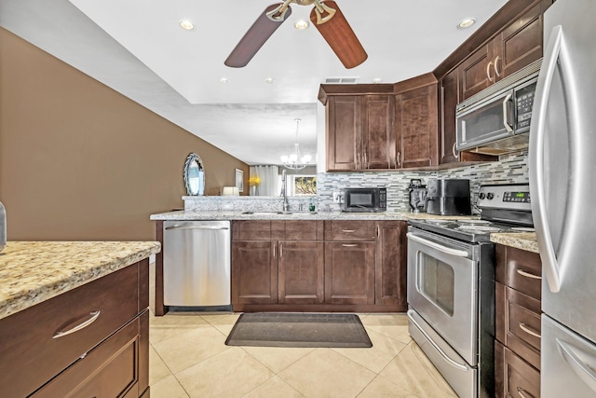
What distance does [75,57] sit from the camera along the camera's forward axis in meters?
2.37

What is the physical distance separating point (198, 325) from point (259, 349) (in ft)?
2.20

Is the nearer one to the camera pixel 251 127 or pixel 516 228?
pixel 516 228

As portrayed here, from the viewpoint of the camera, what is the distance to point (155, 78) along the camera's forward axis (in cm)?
291

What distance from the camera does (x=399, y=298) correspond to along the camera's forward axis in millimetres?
2418

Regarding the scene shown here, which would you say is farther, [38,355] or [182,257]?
[182,257]

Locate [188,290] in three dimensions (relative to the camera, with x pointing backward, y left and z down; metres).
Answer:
(-2.42, 1.00, 0.84)

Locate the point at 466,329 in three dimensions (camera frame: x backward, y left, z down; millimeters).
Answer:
(-1392, -886, 688)

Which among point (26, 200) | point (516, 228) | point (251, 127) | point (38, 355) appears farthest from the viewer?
point (251, 127)

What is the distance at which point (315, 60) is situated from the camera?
2328 mm

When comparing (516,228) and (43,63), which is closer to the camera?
(516,228)

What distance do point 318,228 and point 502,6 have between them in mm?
2007

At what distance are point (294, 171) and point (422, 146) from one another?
8564 millimetres

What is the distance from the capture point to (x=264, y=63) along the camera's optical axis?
2.40 m

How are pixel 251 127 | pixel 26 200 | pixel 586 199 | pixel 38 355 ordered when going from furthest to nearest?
pixel 251 127
pixel 26 200
pixel 586 199
pixel 38 355

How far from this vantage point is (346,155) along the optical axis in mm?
2795

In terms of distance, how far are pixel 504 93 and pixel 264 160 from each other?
8.81 metres

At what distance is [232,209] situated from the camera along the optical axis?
312cm

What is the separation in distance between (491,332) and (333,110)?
7.37 ft

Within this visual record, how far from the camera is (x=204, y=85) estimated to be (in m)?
2.85

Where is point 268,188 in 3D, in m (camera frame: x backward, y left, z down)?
(-11.19, 1.24, -0.43)

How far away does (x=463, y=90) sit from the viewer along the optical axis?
2.19m

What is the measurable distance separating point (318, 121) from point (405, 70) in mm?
1051
